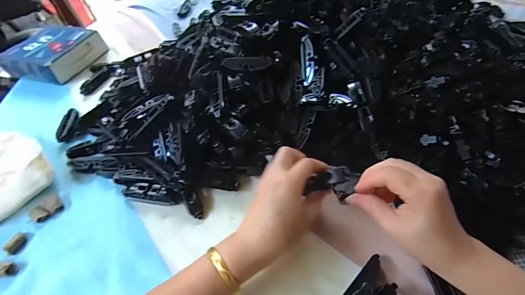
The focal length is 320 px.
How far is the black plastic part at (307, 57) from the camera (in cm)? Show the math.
Endpoints: (306, 35), (309, 85)
True size ≈ 7.3 cm
Size in the image = √((309 - 306)² + (85 - 35)²) = 50 px
Depth = focal length × true size / size in the image = 320 × 7.3 / 50 = 46.7 cm
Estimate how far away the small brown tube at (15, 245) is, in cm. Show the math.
Endpoints: (6, 252), (27, 233)
True size ≈ 3.4 cm
Size in the image = √((27 - 6)² + (252 - 233)²) = 28 px
Depth = focal length × true size / size in the image = 320 × 3.4 / 28 = 38.9 cm
